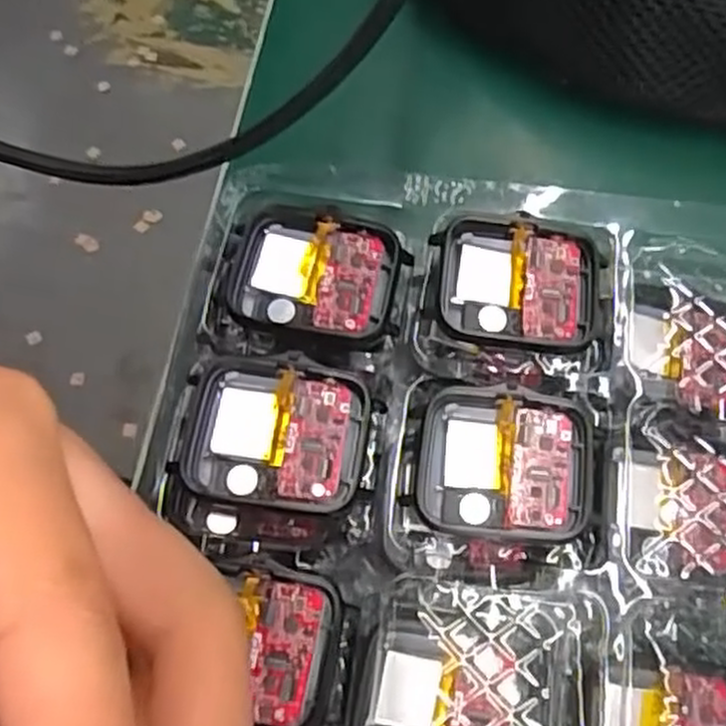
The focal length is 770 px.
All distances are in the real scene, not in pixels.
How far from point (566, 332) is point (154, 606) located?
0.385 feet

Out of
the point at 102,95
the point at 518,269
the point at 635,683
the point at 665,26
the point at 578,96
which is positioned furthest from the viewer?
the point at 102,95

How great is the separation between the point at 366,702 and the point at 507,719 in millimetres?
34

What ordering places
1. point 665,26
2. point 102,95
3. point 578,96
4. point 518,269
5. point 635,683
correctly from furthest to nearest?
point 102,95 > point 578,96 > point 665,26 > point 518,269 > point 635,683

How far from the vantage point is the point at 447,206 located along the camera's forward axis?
213mm

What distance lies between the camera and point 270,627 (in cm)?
18.0

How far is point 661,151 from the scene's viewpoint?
267mm

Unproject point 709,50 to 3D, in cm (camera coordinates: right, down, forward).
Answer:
(11.1, -10.1, 23.2)

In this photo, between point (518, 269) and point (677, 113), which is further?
point (677, 113)

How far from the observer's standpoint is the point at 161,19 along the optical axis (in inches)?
43.65

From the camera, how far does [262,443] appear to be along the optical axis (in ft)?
0.642

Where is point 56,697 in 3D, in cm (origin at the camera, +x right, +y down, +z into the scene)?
(-4.1, 4.5, 11.0)

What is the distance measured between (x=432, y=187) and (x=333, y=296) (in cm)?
4.2

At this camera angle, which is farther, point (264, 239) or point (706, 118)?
point (706, 118)

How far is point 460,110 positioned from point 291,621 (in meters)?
0.196

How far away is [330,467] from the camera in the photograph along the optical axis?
0.193 m

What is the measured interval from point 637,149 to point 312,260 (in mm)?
136

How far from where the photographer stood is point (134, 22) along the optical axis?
43.80 inches

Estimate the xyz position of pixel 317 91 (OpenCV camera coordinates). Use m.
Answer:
(-0.011, -0.072, 0.204)

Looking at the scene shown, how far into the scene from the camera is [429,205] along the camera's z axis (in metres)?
0.215

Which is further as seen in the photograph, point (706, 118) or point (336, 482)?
point (706, 118)

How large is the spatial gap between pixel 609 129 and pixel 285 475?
0.569 feet

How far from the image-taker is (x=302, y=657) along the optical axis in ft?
0.586
